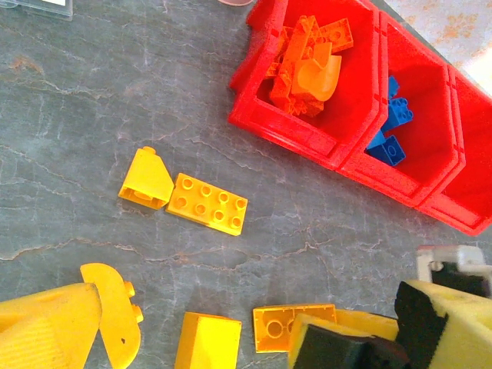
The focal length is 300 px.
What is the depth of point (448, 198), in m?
0.345
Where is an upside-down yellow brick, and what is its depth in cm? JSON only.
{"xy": [280, 327], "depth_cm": 23.8}
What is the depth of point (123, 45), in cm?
25.5
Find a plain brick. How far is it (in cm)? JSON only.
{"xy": [207, 342], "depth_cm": 19.4}
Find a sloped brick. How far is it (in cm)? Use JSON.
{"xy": [146, 178], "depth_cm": 20.3}
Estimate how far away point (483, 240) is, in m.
0.449
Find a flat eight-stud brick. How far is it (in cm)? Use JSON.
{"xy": [207, 204], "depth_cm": 24.3}
